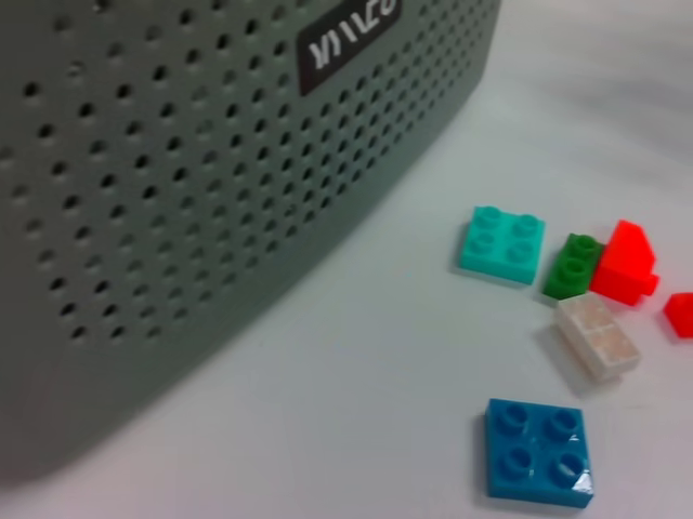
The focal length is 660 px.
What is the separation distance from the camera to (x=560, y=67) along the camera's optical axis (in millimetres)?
396

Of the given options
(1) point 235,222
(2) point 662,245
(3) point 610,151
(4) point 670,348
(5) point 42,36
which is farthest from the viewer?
(3) point 610,151

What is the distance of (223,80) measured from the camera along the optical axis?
17.5 centimetres

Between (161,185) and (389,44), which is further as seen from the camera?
(389,44)

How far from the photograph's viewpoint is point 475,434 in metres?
0.232

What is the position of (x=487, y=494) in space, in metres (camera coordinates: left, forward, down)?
(-0.048, 0.216, 0.075)

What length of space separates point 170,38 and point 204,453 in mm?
136

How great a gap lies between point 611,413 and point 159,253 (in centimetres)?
16.7

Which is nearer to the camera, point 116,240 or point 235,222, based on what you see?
point 116,240

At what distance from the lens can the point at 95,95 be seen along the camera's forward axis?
146 mm

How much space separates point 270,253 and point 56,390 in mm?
84

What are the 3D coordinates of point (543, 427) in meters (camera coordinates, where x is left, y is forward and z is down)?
(-0.068, 0.223, 0.055)

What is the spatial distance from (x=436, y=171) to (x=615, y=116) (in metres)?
0.113

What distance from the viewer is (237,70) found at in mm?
177

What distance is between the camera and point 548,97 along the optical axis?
1.228ft

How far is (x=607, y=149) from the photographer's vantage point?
1.127 ft

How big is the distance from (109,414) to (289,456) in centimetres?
6.0

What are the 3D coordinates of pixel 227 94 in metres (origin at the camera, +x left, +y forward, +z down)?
(0.030, 0.179, -0.046)

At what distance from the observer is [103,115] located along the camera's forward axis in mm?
151

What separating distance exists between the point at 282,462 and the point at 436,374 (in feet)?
0.217

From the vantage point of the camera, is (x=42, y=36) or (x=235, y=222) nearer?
(x=42, y=36)

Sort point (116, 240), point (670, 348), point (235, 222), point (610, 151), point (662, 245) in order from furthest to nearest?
point (610, 151) → point (662, 245) → point (670, 348) → point (235, 222) → point (116, 240)

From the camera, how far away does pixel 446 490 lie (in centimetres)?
21.8
